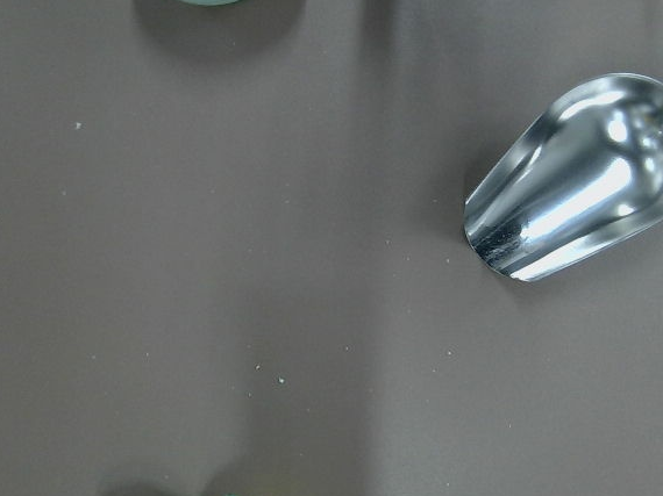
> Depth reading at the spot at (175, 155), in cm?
40.5
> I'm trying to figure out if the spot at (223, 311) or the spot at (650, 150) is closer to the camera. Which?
spot at (650, 150)
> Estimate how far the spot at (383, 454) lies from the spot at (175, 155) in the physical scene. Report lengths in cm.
26.3
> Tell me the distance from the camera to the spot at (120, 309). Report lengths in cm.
40.3
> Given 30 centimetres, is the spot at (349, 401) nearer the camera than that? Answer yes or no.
No
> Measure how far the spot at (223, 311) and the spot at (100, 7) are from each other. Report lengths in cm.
25.6
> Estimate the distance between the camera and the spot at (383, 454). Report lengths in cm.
36.8
